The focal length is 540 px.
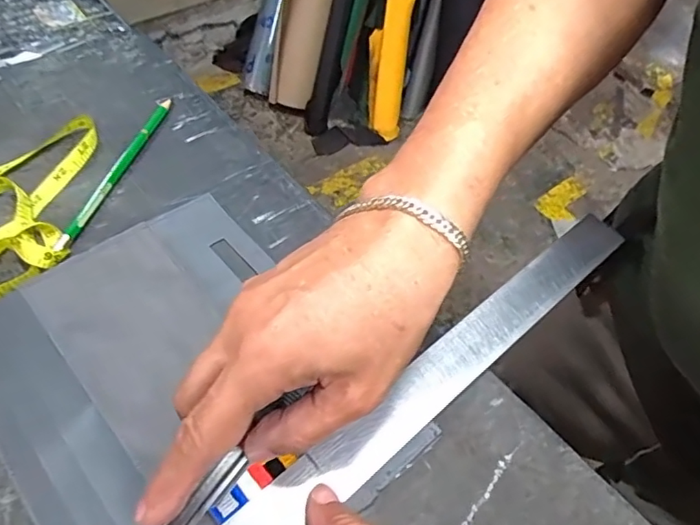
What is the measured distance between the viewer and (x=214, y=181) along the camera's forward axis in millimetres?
388

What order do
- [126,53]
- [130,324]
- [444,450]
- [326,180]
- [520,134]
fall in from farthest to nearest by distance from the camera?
[326,180]
[126,53]
[130,324]
[444,450]
[520,134]

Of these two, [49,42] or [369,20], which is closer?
[49,42]

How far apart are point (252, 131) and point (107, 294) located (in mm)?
1533

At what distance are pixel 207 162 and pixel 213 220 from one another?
0.195ft

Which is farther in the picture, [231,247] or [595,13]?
[231,247]

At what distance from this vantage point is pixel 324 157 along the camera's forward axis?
68.62 inches

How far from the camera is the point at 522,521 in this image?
0.27 meters

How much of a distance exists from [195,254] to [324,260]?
5.77 inches

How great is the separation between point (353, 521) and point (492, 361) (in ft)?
0.41

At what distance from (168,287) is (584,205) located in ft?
1.56

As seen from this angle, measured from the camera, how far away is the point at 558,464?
283 mm

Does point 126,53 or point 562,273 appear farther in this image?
point 126,53

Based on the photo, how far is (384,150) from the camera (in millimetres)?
1752

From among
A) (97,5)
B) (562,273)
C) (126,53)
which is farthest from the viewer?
(97,5)

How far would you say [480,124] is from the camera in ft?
0.79

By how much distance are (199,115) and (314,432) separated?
29.5 centimetres

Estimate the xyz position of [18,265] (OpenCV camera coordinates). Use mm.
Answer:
(-207, 2, 336)

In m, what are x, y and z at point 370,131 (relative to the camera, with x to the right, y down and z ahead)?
(0.068, -0.436, 1.793)

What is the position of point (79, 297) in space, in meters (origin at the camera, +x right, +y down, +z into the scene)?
(-0.161, 0.021, 0.319)

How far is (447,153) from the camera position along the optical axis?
0.24m

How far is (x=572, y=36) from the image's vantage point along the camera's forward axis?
256mm

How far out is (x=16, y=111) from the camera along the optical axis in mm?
417
